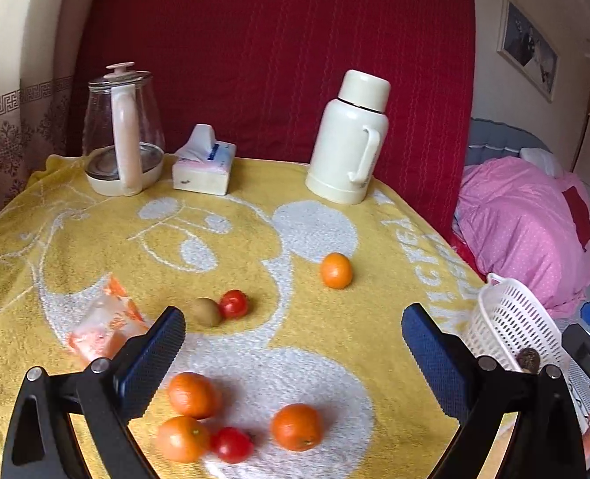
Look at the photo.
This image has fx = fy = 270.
Q1. How much distance lies between the spot at pixel (x=244, y=388) and the spot at pixel (x=218, y=148), point to point in m? Just the number.
A1. 0.403

Q2. Range to the spot at pixel (x=160, y=292) in m? Just the number.
A2. 0.259

Q3. Checking: how far is the spot at pixel (x=372, y=132) from my camera right now in m? Just the number.
A3. 0.408

